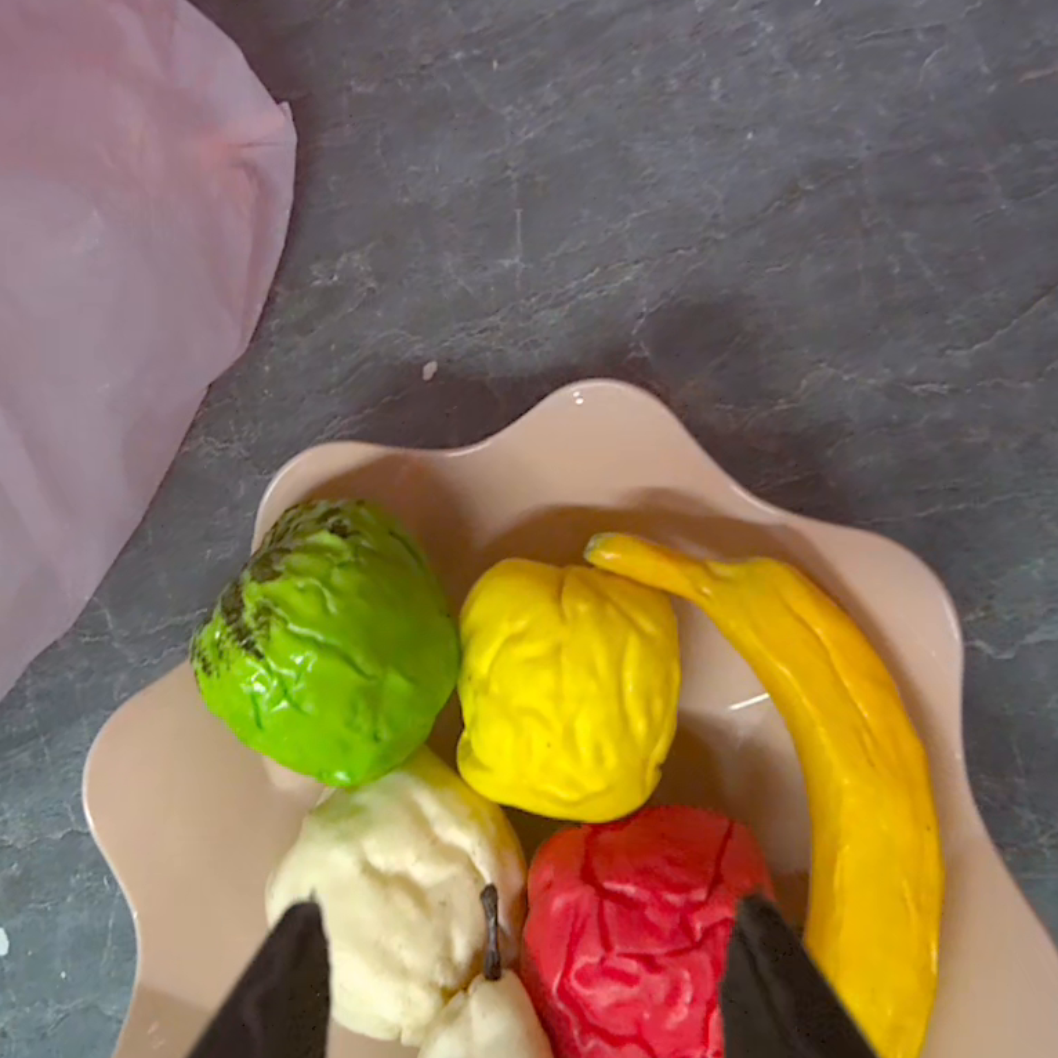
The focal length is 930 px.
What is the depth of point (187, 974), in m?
0.266
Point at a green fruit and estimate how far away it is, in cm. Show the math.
Pixel: (329, 655)
Opposite edges: (241, 574), (436, 716)
Size in the image = √((436 − 241)² + (716 − 574)²) = 241 px
Actual size ≈ 6.0 cm
Depth = focal length × actual size / size in the image = 930 × 6.0 / 241 = 23.2 cm
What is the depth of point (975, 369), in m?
0.320
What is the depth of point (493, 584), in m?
0.256
